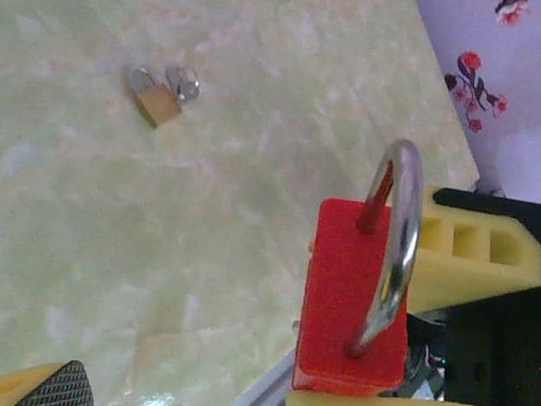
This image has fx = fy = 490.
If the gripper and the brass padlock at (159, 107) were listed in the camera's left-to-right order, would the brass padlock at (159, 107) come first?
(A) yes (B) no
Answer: A
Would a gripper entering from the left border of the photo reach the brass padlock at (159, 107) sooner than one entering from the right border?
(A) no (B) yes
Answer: B
